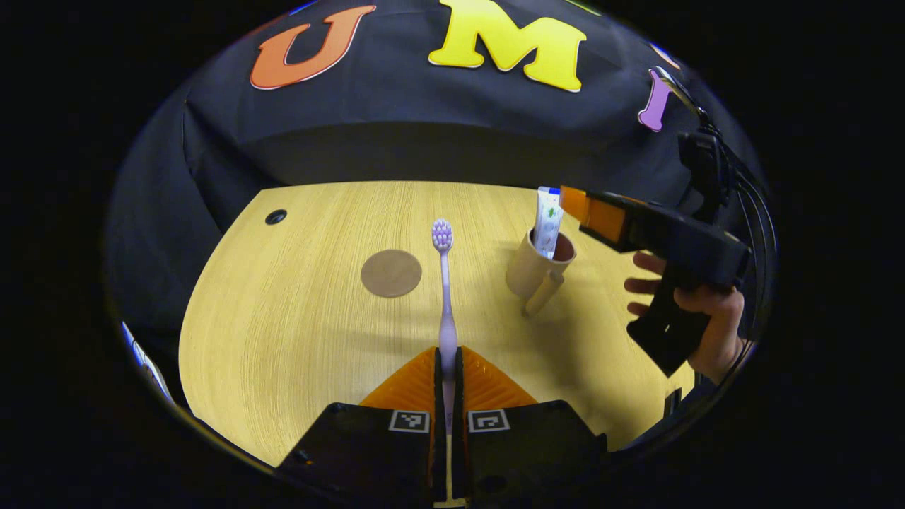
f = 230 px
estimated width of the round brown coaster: 0.092 m.
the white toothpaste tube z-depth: 0.258 m.
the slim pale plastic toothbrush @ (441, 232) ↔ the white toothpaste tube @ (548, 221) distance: 0.166 m.
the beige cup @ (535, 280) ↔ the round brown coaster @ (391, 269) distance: 0.212 m.
